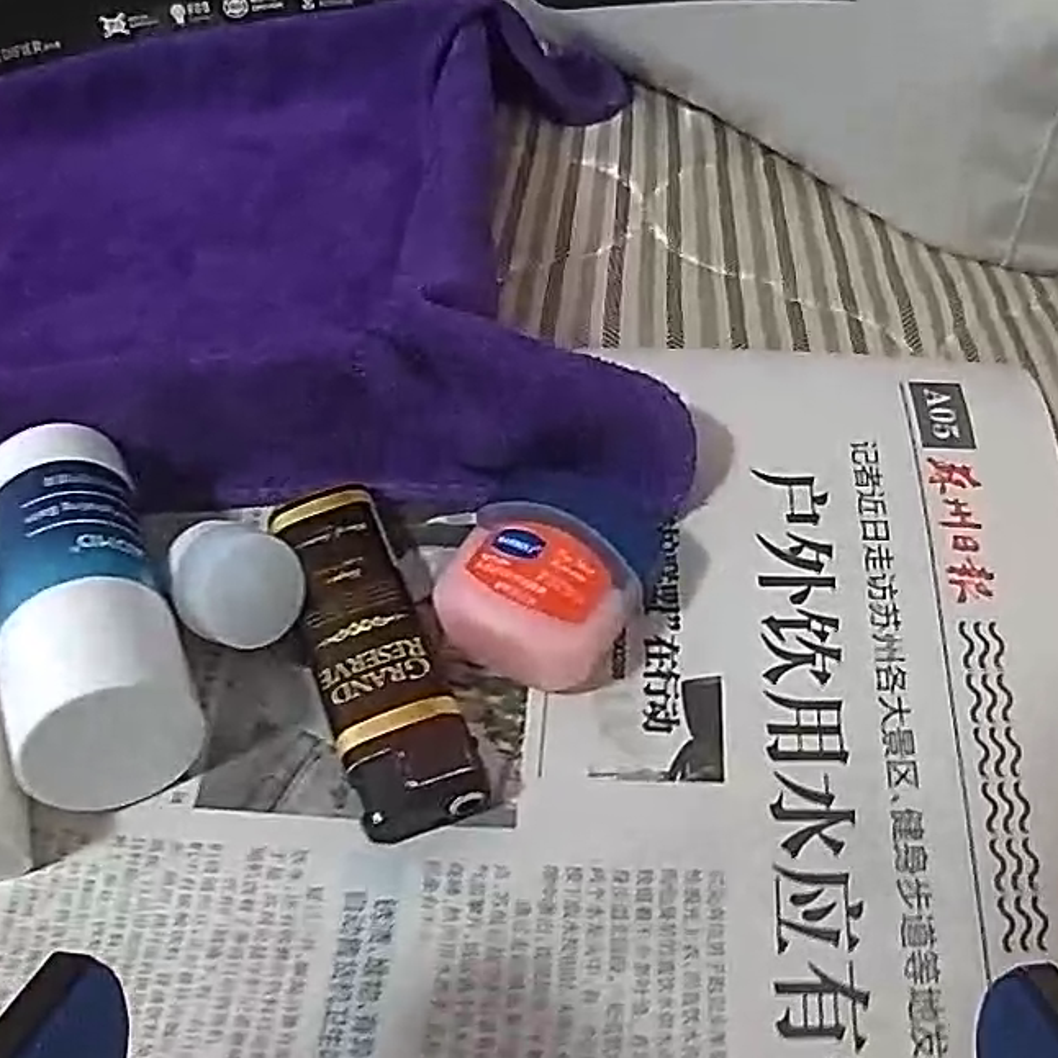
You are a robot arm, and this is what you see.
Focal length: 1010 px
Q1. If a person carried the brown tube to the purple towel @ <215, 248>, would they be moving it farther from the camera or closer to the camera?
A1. Farther

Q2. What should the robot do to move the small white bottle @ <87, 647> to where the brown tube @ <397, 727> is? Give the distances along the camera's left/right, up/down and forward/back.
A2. Right 5.1 cm / down 1.4 cm / forward 1.6 cm

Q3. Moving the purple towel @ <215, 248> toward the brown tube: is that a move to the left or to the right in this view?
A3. Right

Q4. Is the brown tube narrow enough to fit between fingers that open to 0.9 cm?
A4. No

